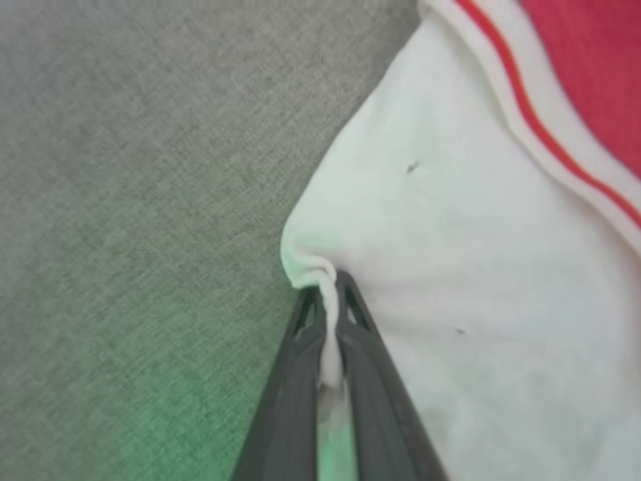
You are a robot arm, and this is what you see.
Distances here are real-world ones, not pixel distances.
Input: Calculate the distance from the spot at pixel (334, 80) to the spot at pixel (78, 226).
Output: roughly 10.2 centimetres
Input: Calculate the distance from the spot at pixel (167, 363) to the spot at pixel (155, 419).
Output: roughly 2.0 centimetres
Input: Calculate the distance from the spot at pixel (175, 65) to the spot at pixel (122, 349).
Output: roughly 9.9 centimetres
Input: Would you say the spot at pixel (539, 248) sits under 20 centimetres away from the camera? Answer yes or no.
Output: yes
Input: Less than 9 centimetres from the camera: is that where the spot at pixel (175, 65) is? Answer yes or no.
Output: no
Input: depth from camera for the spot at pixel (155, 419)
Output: roughly 11.4 centimetres
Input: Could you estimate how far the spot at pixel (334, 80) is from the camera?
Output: roughly 11.6 centimetres
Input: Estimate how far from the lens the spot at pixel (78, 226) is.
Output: roughly 11.3 centimetres
